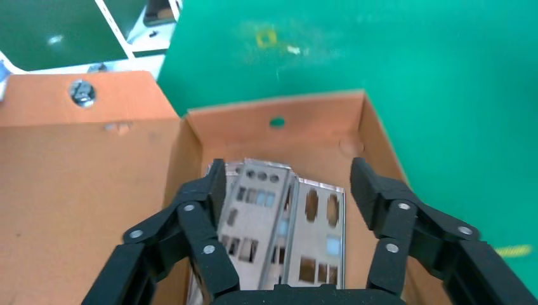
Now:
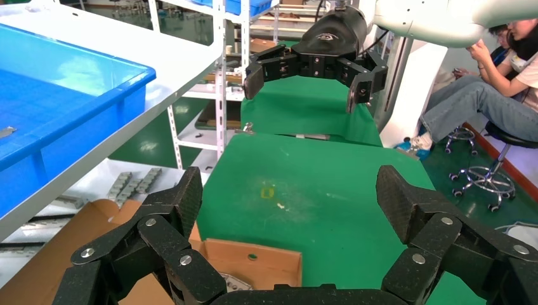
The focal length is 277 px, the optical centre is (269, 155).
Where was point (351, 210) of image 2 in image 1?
[403, 29]
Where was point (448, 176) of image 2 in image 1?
hidden
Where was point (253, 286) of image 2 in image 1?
[292, 167]
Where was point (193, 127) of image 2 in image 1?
[143, 25]
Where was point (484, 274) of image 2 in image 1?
on the gripper
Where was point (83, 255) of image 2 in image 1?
on the gripper
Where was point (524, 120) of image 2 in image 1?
out of view
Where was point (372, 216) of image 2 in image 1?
[439, 28]
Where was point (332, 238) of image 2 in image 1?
[392, 71]
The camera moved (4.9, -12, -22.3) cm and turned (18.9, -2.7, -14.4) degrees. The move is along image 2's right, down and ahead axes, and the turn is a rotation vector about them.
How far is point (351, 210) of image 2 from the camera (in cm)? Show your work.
In image 1: (403, 29)
Lens distortion: small
Without the rotation = (403, 29) rotated by (-18.9, 2.7, 14.4) degrees = (425, 161)
Shift in x = 425 - 351 = 74 px
Pixels from centre = 425 - 269 = 156 px
Depth = (focal length × move right - pixels from centre × move ahead) / shift = (277 × 4.9 - 156 × (-22.3)) / 74 = (1357.3 - (-3478.8)) / 74 = 4836.1 / 74 = 65.4 cm
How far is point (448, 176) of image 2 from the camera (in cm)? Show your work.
In image 1: hidden, so can't triangulate
Depth ≈ 211.6 cm
